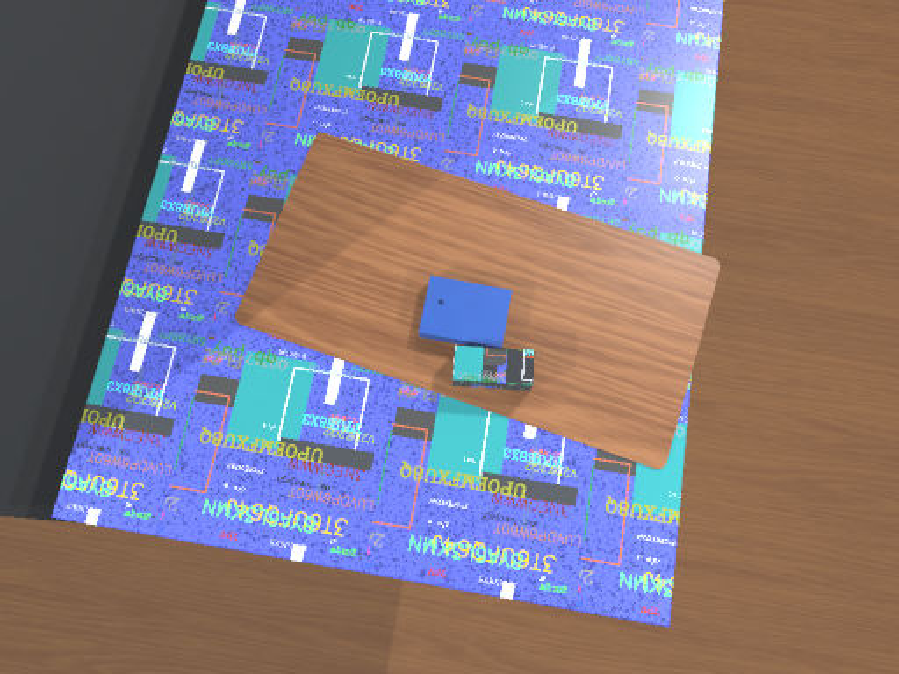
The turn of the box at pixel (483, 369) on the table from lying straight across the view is 4°.
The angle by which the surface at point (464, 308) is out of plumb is 90°.
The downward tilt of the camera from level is 74°.
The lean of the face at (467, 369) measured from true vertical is 90°.
